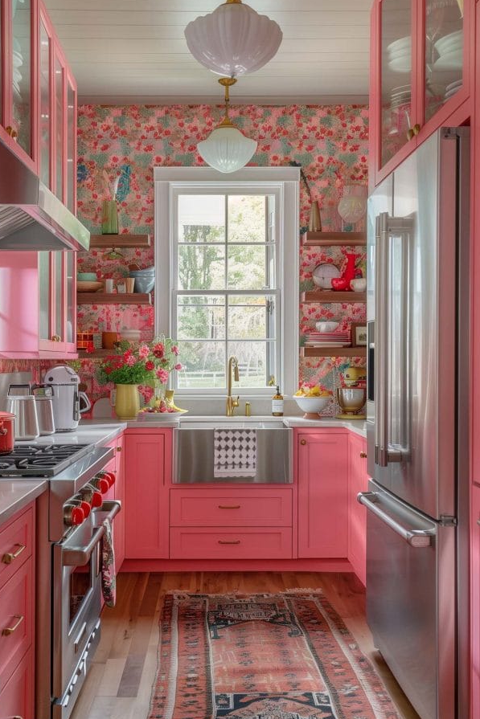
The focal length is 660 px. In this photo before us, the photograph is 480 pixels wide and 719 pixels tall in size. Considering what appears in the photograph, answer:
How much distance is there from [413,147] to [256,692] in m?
2.01

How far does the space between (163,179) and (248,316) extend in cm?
107

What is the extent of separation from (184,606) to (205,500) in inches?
26.3

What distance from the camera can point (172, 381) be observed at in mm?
4457

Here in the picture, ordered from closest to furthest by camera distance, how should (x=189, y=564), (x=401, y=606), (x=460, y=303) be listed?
(x=460, y=303) < (x=401, y=606) < (x=189, y=564)

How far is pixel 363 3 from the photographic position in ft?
10.6

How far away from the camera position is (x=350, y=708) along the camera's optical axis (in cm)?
225

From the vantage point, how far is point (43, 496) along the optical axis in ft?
6.30

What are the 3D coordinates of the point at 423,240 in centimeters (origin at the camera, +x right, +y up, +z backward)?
(56, 36, -204)

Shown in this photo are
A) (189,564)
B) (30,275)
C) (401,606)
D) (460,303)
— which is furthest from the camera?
(189,564)

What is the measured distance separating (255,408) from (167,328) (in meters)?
0.80

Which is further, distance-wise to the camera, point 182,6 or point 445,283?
point 182,6

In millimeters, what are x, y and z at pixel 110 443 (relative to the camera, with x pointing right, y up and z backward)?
(-657, -425, -3355)

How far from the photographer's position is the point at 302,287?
448cm

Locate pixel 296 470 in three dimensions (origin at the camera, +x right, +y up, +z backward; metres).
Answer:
(0.32, -0.63, -3.78)

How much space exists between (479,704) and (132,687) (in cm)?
124

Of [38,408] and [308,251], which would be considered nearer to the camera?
[38,408]

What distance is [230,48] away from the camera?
260 centimetres

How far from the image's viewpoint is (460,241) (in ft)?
6.24

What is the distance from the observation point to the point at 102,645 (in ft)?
9.13

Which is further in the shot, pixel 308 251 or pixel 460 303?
pixel 308 251

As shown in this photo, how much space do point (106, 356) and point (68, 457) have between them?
2.07 m

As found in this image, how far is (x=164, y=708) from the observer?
2.26 metres
